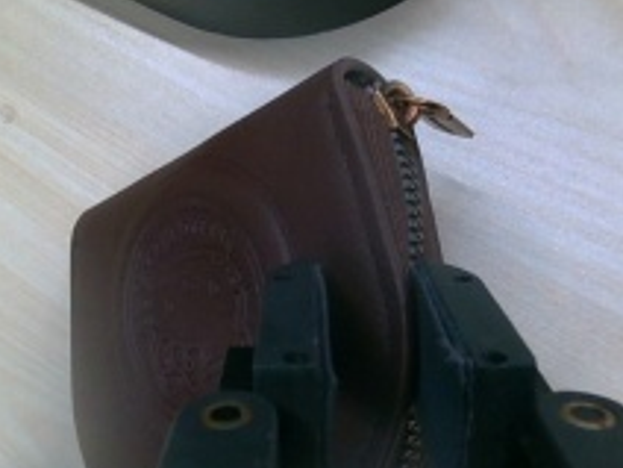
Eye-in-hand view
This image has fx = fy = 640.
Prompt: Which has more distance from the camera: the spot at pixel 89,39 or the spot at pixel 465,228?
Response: The spot at pixel 89,39, I'd say.

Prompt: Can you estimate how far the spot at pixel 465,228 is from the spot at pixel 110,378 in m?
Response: The distance is about 0.101 m.

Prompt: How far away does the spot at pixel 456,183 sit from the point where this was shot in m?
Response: It's roughly 0.172 m from the lens.

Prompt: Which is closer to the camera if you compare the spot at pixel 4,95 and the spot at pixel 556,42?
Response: The spot at pixel 556,42 sits closer.

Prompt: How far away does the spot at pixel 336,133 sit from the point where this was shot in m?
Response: 0.109 m from the camera.

